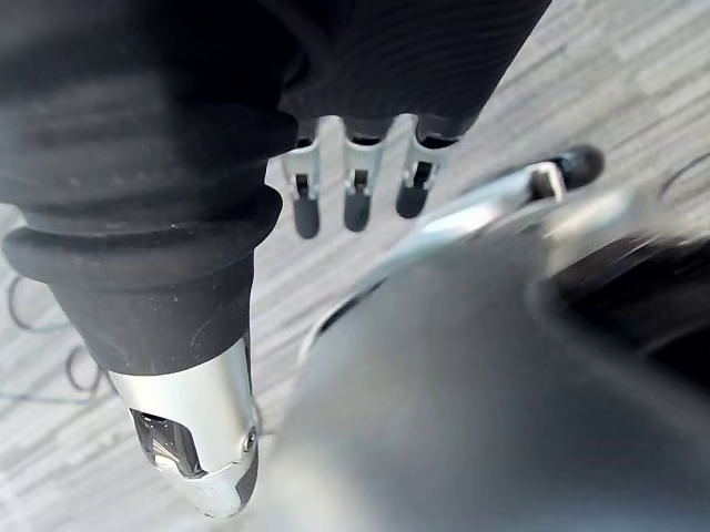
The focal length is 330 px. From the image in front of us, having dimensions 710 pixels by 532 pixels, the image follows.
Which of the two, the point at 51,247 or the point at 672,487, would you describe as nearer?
the point at 51,247

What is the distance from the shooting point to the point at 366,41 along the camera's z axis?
0.230 feet

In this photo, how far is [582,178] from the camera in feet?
1.769

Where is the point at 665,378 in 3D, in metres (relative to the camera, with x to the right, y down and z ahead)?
(0.116, 0.037, 0.121)

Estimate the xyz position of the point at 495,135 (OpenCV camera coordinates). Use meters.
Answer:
(0.251, -0.239, 0.570)

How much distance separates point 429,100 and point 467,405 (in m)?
0.108

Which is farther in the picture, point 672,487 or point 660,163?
point 660,163

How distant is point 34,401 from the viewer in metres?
0.834

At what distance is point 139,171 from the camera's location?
47mm

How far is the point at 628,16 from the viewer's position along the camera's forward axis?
1.723 feet

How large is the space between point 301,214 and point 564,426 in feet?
0.513

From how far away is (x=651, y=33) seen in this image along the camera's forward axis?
0.517 meters

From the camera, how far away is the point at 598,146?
21.01 inches

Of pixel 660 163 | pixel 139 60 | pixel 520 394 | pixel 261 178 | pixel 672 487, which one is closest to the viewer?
pixel 139 60

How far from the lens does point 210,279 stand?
60 mm

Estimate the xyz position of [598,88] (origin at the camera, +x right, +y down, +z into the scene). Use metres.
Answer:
(0.402, -0.302, 0.535)

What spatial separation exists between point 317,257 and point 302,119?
55.5 centimetres

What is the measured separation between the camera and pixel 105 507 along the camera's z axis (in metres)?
0.774

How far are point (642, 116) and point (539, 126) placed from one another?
148mm

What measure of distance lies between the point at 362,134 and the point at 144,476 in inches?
36.33

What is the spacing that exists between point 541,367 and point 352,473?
8.5cm

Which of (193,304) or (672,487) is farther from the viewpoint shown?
(672,487)

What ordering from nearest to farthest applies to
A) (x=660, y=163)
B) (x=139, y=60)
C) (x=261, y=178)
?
(x=139, y=60)
(x=261, y=178)
(x=660, y=163)
